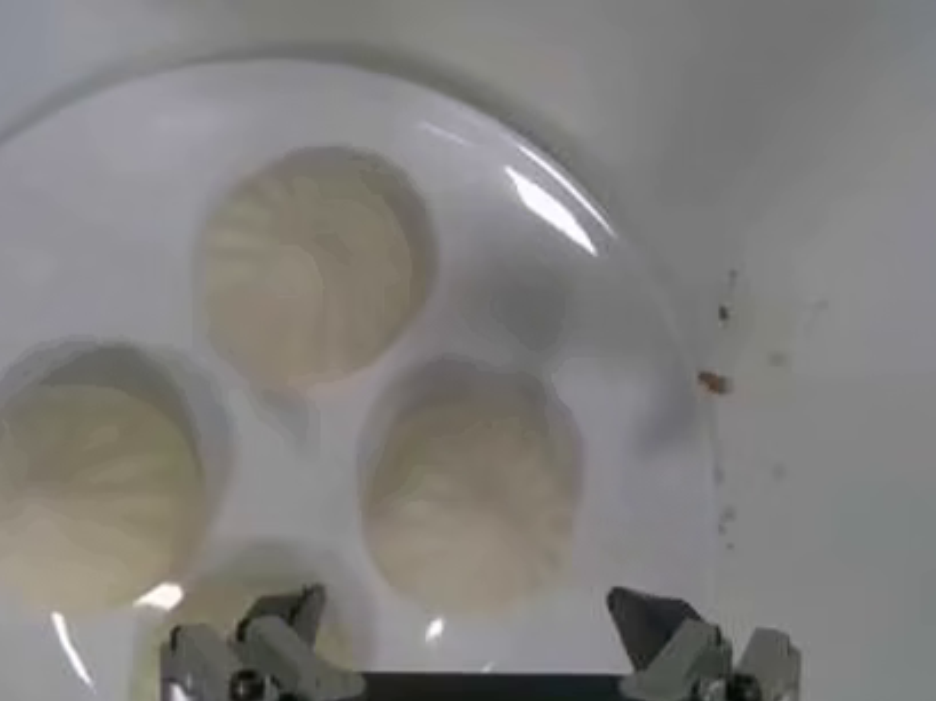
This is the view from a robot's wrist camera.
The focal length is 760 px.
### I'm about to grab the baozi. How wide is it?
82 mm.

